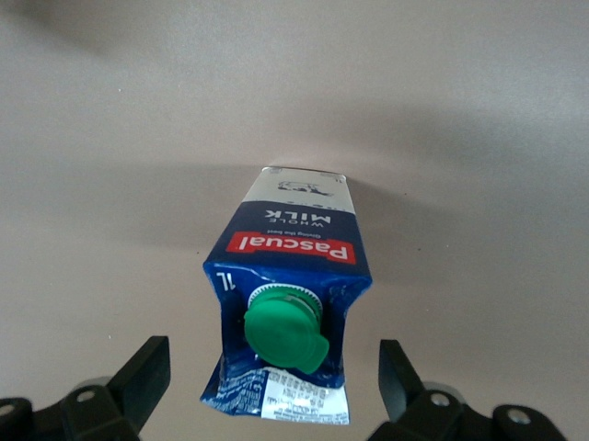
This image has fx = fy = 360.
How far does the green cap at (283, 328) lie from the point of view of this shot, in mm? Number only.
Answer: 137
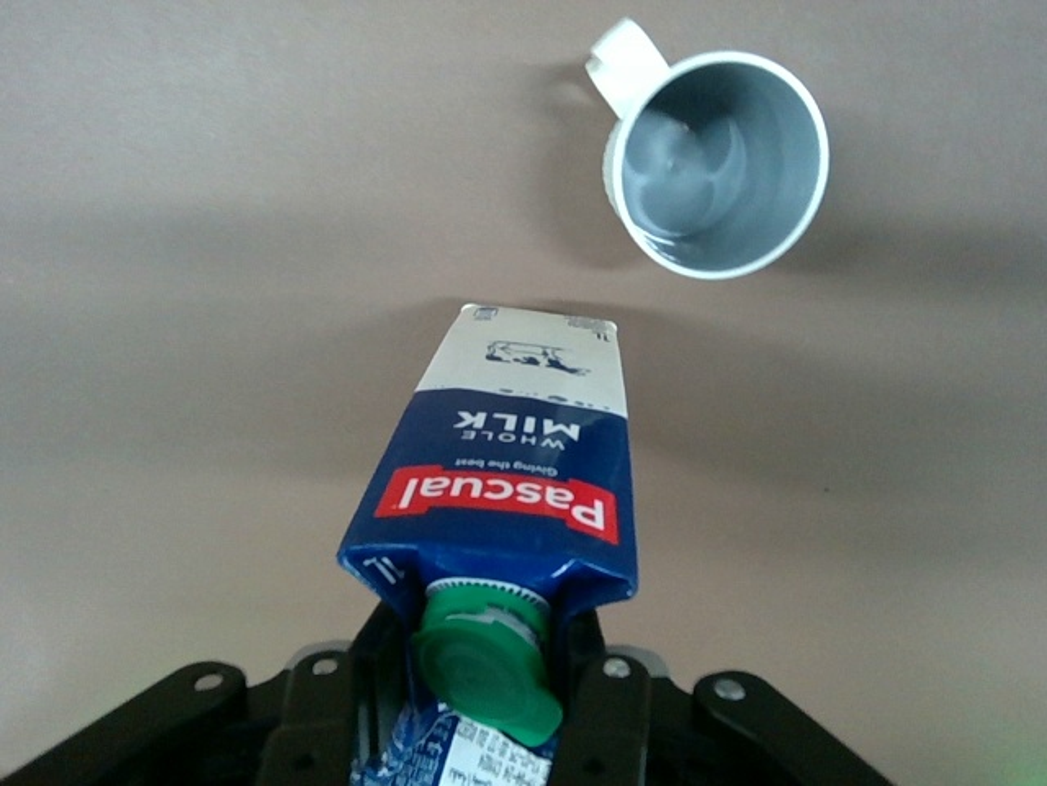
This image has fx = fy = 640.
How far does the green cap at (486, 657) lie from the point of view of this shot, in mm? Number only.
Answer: 129
